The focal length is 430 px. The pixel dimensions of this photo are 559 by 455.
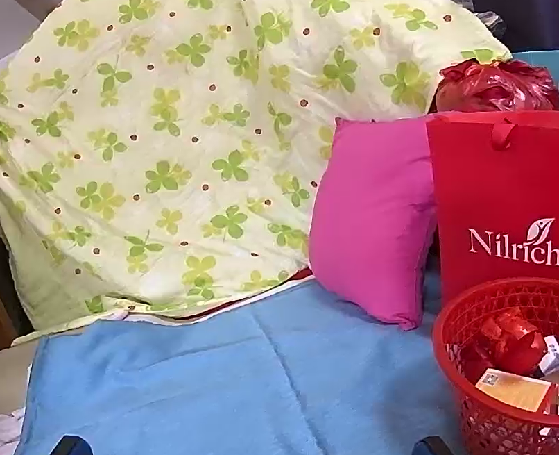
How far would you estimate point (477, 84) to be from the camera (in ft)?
2.00

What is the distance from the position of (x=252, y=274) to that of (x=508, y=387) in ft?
2.68

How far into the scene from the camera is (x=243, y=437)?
1.698 ft

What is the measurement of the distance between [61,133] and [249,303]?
75.1 centimetres

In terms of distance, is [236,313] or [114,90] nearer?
[236,313]

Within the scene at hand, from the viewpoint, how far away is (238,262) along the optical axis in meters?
1.11

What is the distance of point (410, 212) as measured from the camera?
0.67 m

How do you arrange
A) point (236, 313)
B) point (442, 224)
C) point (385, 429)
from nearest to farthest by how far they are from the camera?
point (385, 429) < point (442, 224) < point (236, 313)

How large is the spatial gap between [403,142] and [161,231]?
28.59 inches

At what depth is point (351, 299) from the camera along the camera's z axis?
2.587 ft

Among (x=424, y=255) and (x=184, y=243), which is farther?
(x=184, y=243)

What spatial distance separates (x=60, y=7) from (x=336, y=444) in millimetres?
1398

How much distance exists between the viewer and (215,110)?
1.21m

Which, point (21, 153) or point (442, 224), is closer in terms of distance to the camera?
point (442, 224)

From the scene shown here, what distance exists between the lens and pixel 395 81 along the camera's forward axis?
84.2cm

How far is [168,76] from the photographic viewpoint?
1177 mm

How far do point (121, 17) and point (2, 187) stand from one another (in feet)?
2.02

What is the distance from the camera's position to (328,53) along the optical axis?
917 mm

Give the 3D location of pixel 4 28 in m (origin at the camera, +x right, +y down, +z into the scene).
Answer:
(-2.559, -2.136, 3.228)

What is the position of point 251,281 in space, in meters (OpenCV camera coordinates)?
(-0.072, 0.139, 1.089)

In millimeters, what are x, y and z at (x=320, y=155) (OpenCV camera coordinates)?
(102, -182, 1065)

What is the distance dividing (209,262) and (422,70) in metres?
0.70

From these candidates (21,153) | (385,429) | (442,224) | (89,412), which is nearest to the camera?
(385,429)
